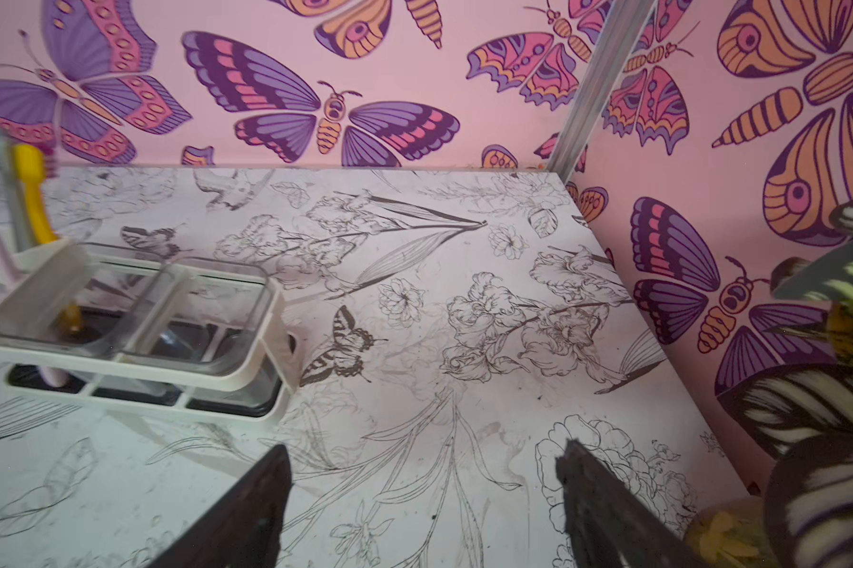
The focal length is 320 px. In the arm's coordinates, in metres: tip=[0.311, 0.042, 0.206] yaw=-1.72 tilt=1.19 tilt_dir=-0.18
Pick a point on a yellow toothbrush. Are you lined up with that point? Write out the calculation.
Yellow toothbrush: pixel (45, 236)
Going straight down, the gripper lands at: (407, 537)
Gap right in the image ≈ -0.273 m
Gap up in the image ≈ 0.148 m
Image right, in the arm's axes = (cos(yaw), sin(yaw)) = (cos(-1.72), sin(-1.72)) = (-0.149, -0.989)
Image up, in the arm's axes = (-sin(yaw), cos(yaw)) = (0.989, -0.149)
Move = gap right · image right + gap up · image up = -0.273 · (-0.149, -0.989) + 0.148 · (0.989, -0.149) = (0.187, 0.248) m
Target = tip + move = (0.311, 0.042) + (0.187, 0.248) = (0.498, 0.290) m
Length of the move = √(0.187² + 0.248²) = 0.311 m
Lined up (within 0.02 m)? 0.311 ≥ 0.02, so no
